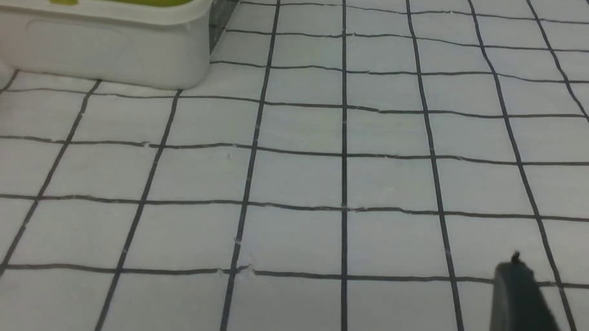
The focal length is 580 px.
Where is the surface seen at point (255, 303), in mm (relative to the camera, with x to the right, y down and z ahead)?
(-19, 67, 286)

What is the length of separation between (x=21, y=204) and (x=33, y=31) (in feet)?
0.413

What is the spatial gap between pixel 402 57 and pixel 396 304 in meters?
0.227

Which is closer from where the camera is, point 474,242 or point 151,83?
point 474,242

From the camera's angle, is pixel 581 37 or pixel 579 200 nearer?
pixel 579 200

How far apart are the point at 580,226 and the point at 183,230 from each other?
22.0cm

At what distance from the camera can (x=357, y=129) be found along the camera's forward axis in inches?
15.05

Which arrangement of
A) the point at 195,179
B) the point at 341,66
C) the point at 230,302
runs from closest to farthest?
the point at 230,302 < the point at 195,179 < the point at 341,66

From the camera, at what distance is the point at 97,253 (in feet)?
1.026

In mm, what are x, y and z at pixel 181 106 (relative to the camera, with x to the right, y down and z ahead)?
(-75, -40, 405)

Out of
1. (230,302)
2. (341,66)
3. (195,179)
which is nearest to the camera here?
(230,302)

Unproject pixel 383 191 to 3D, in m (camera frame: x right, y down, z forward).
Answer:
(0.052, 0.015, 0.339)

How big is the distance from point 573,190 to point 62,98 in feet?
1.103

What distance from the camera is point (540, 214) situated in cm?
32.4

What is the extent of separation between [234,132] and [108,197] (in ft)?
0.282

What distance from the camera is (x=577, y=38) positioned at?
46.7 cm

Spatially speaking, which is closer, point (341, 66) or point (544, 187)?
point (544, 187)

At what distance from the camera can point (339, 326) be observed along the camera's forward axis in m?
0.275

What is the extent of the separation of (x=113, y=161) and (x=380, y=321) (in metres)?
0.189

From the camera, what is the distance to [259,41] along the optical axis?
1.524ft

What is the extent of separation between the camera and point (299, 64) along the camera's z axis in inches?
17.29

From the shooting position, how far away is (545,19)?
1.613ft

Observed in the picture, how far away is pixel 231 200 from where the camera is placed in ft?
1.105
